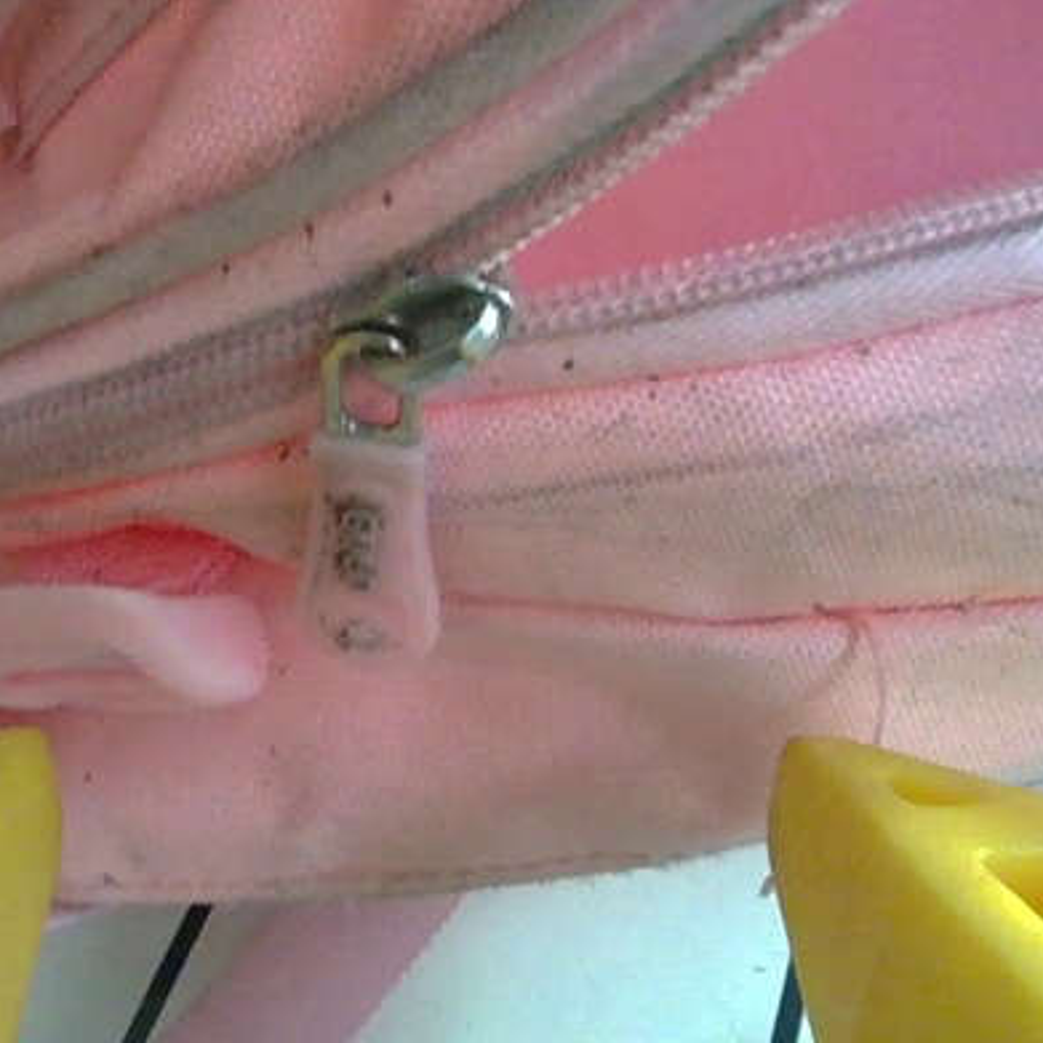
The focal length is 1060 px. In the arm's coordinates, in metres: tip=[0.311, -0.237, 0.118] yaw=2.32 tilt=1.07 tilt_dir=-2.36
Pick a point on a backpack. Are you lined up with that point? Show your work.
Backpack: pixel (417, 241)
Spot straight below the gripper: (422, 843)
Gap right in the picture ≈ 0.002 m
Gap up in the picture ≈ 0.033 m
Picture right, in the arm's axes = (cos(yaw), sin(yaw)) = (cos(2.32), sin(2.32)) = (-0.681, 0.732)
Picture up, in the arm's axes = (-sin(yaw), cos(yaw)) = (-0.732, -0.681)
Move = gap right · picture right + gap up · picture up = 0.002 · (-0.681, 0.732) + 0.033 · (-0.732, -0.681) = (-0.026, -0.021) m
Goal = tip + move = (0.311, -0.237) + (-0.026, -0.021) = (0.285, -0.258) m
Length of the move = √((-0.026)² + (-0.021)²) = 0.033 m
Lined up (within 0.02 m)? 0.033 ≥ 0.02, so no
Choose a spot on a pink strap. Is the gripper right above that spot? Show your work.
Pink strap: pixel (316, 969)
Spot straight below the gripper: (422, 843)
Gap right in the picture ≈ -0.022 m
Gap up in the picture ≈ -0.001 m
Picture right, in the arm's axes = (cos(yaw), sin(yaw)) = (cos(2.32), sin(2.32)) = (-0.681, 0.732)
Picture up, in the arm's axes = (-sin(yaw), cos(yaw)) = (-0.732, -0.681)
Move = gap right · picture right + gap up · picture up = -0.022 · (-0.681, 0.732) + (-0.001) · (-0.732, -0.681) = (0.016, -0.015) m
Goal = tip + move = (0.311, -0.237) + (0.016, -0.015) = (0.327, -0.252) m
Length of the move = √(0.016² + (-0.015)²) = 0.022 m
Lined up (within 0.02 m)? 0.022 ≥ 0.02, so no
